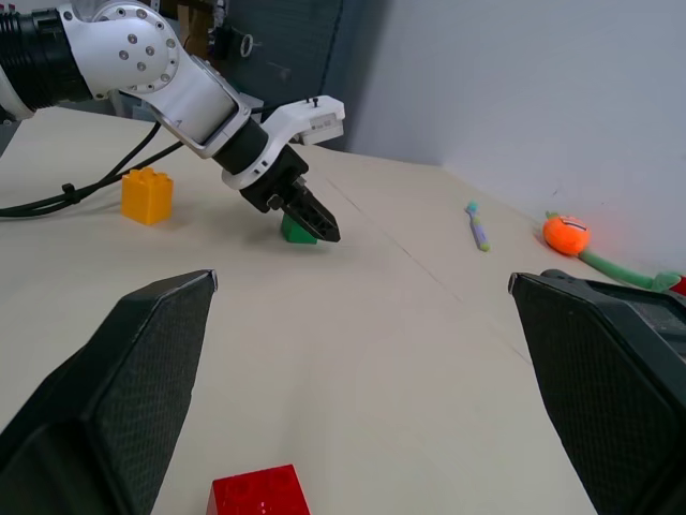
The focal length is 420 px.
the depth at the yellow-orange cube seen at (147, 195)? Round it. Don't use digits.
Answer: Thirty-five centimetres
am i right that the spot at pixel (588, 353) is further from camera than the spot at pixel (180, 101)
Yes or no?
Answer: No
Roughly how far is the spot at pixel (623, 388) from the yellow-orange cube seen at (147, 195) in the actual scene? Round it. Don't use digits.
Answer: Thirty-six centimetres
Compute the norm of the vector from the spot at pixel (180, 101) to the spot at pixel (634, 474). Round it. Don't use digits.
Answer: Thirty-two centimetres
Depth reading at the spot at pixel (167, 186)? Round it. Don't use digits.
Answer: Thirty-seven centimetres
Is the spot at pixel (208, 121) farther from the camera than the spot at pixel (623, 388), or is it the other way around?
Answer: The spot at pixel (208, 121)
